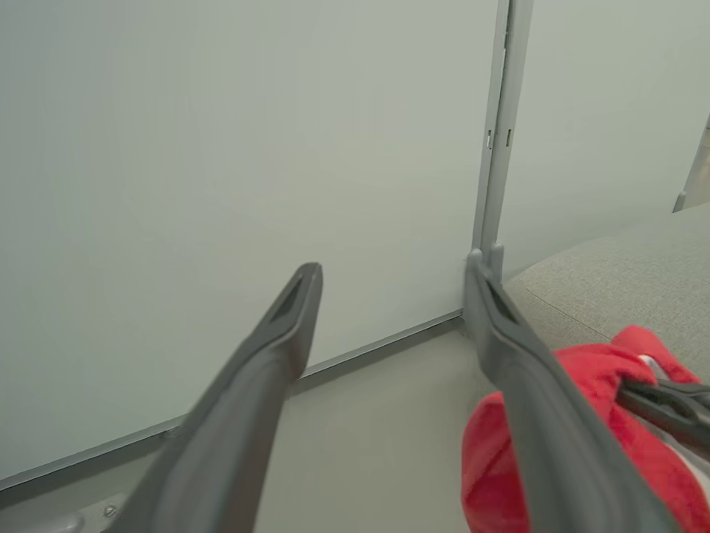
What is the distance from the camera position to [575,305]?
0.443 metres

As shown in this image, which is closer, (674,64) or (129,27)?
(129,27)

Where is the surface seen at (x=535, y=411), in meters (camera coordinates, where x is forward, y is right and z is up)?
(0.065, 0.033, -0.027)

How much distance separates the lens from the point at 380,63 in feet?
1.759

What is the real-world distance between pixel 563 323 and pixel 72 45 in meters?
0.639

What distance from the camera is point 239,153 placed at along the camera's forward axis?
19.77 inches

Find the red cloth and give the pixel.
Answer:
(598, 367)

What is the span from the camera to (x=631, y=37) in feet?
2.431

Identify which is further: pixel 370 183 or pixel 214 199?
pixel 370 183

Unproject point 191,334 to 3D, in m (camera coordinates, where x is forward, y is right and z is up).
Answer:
(0.582, -0.251, -0.105)

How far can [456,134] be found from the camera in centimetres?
65.3

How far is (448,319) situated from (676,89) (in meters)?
0.912

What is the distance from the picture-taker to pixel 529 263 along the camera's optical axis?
36.16 inches

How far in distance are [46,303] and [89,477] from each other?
0.346m

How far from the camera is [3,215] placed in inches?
16.43

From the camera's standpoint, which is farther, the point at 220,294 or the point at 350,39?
the point at 220,294

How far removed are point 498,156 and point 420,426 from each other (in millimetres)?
559

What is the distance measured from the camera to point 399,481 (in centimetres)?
59.6
